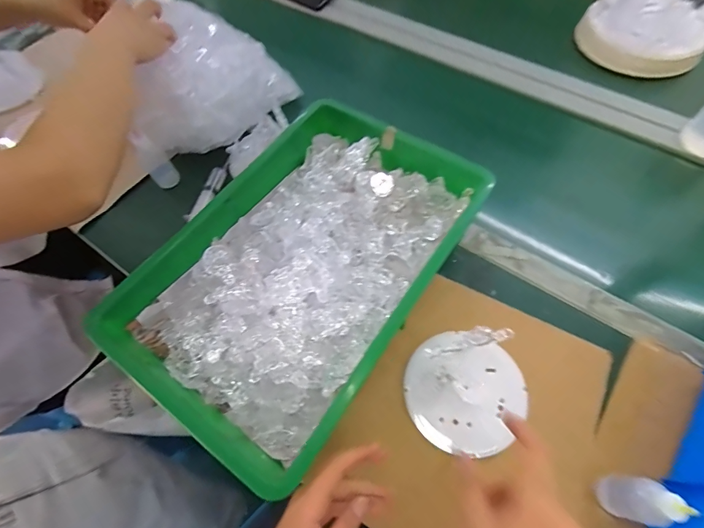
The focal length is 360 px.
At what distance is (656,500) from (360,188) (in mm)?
423

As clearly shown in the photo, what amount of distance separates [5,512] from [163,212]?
0.569 meters

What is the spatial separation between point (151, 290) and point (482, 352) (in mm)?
391

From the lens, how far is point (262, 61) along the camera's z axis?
58.6 centimetres

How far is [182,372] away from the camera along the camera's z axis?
38.9 cm

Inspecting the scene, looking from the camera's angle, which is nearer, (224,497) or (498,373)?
(498,373)

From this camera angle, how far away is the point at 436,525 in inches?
13.71

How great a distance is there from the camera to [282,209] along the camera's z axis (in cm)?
47.4

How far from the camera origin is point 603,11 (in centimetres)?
64.5

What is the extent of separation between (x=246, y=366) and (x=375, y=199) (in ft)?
0.868

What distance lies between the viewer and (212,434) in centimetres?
32.0

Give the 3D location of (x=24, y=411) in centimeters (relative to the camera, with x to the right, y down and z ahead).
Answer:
(-52.5, 23.5, 58.1)

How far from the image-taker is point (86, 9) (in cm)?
50.6

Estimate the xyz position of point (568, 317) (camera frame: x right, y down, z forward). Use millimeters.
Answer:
(271, 67, 455)

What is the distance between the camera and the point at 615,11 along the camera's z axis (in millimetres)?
635

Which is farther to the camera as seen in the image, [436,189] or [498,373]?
[436,189]

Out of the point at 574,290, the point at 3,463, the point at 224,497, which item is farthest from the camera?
the point at 224,497

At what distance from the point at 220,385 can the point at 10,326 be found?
436mm

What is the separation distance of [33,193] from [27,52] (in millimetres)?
700

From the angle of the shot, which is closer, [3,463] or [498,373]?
[498,373]

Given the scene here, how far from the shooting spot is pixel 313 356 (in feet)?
1.252

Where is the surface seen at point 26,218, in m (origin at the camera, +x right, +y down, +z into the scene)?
(-0.307, -0.043, 0.343)

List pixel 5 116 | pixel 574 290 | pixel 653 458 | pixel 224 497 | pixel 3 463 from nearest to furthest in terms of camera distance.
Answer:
pixel 653 458 < pixel 574 290 < pixel 3 463 < pixel 5 116 < pixel 224 497
